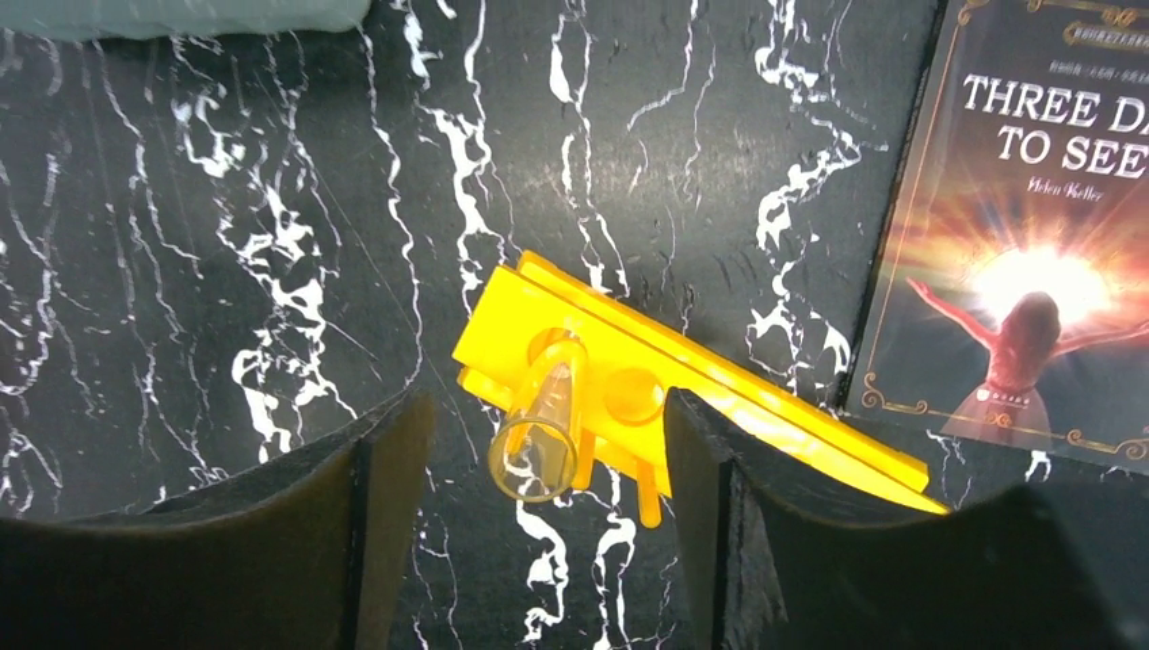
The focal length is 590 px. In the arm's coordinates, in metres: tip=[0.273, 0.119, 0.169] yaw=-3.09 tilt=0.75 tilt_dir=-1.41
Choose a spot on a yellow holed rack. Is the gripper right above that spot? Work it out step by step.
Yellow holed rack: at (572, 362)
Spot straight below the gripper: (560, 372)
Error right in the picture ≈ 0.003 m
Error up in the picture ≈ 0.001 m
Picture right, in the arm's axes = (cos(yaw), sin(yaw)) = (cos(-3.09), sin(-3.09)) = (-0.999, -0.052)
Picture up, in the arm's axes = (-sin(yaw), cos(yaw)) = (0.052, -0.999)
Move = error right × picture right + error up × picture up = 0.003 × (-0.999, -0.052) + 0.001 × (0.052, -0.999) = (-0.003, -0.001) m
New position = tip + move = (0.273, 0.119) + (-0.003, -0.001) = (0.270, 0.118) m
Distance to move = √((-0.003)² + (-0.001)²) = 0.003 m
Lined up (within 0.02 m)? 0.003 < 0.02, so yes
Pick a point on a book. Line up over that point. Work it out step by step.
Book: at (1003, 345)
Spot straight below the gripper: (560, 372)
Error right in the picture ≈ 0.203 m
Error up in the picture ≈ -0.007 m, after correcting for the viewing angle (in raw pixels, the point is above the landing spot)
Picture right, in the arm's axes = (cos(yaw), sin(yaw)) = (cos(-3.09), sin(-3.09)) = (-0.999, -0.052)
Picture up, in the arm's axes = (-sin(yaw), cos(yaw)) = (0.052, -0.999)
Move = error right × picture right + error up × picture up = 0.203 × (-0.999, -0.052) + (-0.007) × (0.052, -0.999) = (-0.203, -0.004) m
New position = tip + move = (0.273, 0.119) + (-0.203, -0.004) = (0.070, 0.115) m
Distance to move = √((-0.203)² + (-0.004)²) = 0.203 m
Lined up to begin with (within 0.02 m)? 0.203 ≥ 0.02, so no
